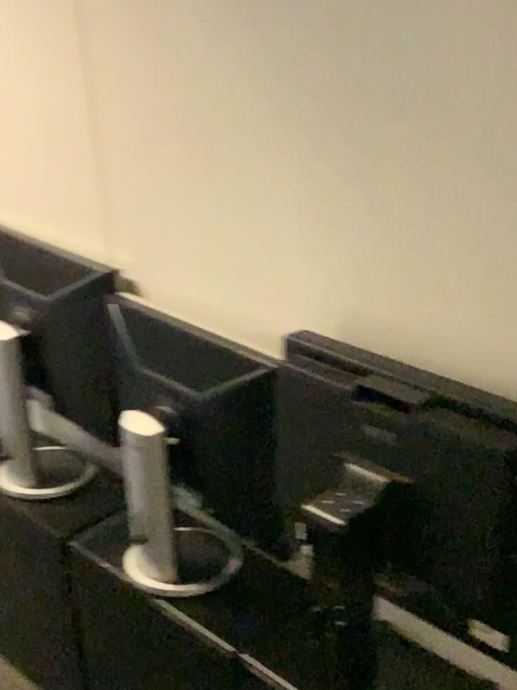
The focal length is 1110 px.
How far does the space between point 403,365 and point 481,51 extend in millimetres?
428

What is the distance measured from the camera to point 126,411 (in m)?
1.80

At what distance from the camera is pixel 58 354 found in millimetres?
2018

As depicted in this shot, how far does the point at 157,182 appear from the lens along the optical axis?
70.9 inches

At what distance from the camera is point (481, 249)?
53.5 inches

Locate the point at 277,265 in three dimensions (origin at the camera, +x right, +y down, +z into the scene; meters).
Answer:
(0.03, -0.12, 1.65)

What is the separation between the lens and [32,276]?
2078mm

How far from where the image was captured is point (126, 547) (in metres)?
1.90

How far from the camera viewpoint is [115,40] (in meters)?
1.76

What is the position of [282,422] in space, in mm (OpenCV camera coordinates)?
(35, 109, 1570)

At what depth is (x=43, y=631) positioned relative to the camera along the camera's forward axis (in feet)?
7.22

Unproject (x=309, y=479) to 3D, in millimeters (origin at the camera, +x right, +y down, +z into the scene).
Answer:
(69, 185, 1522)

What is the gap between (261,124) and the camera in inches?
62.0
